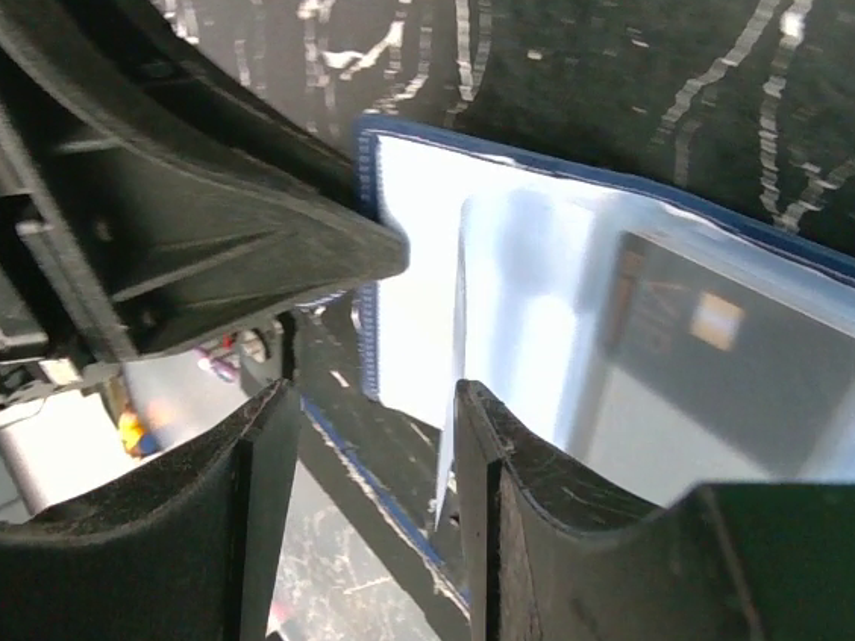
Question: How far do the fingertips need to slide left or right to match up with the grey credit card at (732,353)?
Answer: Right: 75 millimeters.

